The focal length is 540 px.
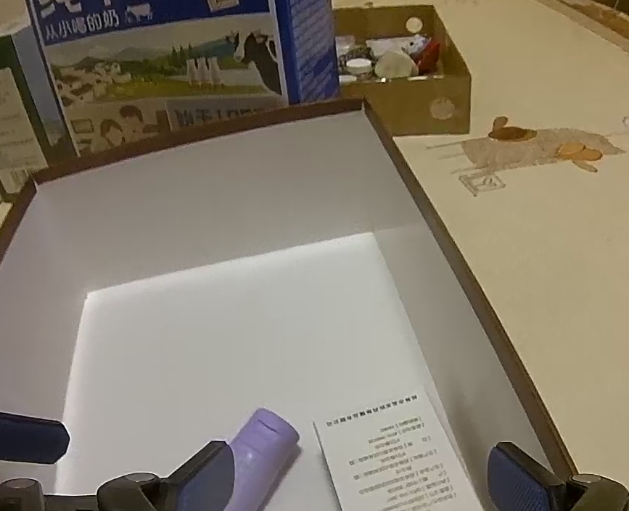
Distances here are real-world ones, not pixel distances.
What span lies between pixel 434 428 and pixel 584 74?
626 millimetres

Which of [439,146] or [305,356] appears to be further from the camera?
[439,146]

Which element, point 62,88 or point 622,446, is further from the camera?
point 62,88

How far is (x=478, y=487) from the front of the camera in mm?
217

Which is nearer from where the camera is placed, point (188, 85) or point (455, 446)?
point (455, 446)

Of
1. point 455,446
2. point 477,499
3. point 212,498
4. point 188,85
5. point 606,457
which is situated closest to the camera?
point 212,498

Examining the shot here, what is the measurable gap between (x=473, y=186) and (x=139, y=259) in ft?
0.957

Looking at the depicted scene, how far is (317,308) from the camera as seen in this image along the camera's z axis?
1.218 feet

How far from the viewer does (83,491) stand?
0.280 metres

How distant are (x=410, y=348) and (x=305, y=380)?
0.227ft

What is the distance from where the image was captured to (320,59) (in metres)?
0.381

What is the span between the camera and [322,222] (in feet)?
1.364

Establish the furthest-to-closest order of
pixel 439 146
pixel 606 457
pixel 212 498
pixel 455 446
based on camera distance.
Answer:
1. pixel 439 146
2. pixel 606 457
3. pixel 455 446
4. pixel 212 498

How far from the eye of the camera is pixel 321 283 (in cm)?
39.0

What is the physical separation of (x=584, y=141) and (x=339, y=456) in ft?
1.467

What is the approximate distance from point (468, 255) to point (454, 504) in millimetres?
229

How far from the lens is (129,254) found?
1.329 ft

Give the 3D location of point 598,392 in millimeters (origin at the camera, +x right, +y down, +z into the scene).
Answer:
(175, 81, 293)

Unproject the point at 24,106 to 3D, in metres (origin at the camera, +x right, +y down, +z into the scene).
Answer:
(-0.299, -0.160, 0.487)

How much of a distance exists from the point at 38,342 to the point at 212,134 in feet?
0.589

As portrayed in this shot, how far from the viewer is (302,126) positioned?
0.367m

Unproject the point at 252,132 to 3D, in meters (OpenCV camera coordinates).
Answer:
(-0.043, -0.084, 0.363)

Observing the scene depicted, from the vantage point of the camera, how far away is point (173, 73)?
371 mm
